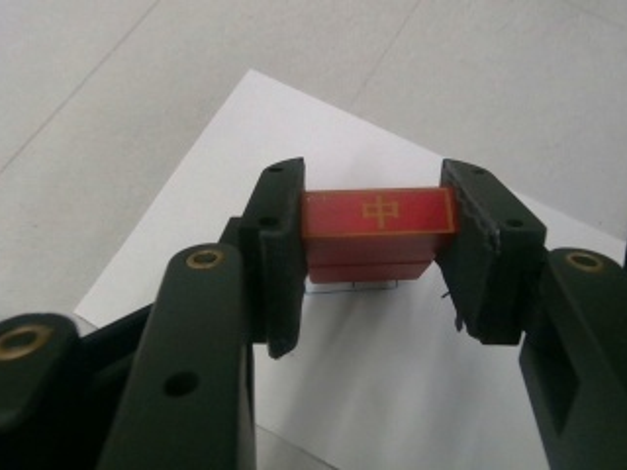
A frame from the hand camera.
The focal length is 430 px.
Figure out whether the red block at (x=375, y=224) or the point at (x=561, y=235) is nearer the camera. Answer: The red block at (x=375, y=224)
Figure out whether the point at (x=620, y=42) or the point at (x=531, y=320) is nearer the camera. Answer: The point at (x=531, y=320)
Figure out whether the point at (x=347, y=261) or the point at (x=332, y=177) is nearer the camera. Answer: The point at (x=347, y=261)
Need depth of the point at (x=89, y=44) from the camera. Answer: 6.7 in
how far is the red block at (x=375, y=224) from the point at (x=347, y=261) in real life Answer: 0.6 in
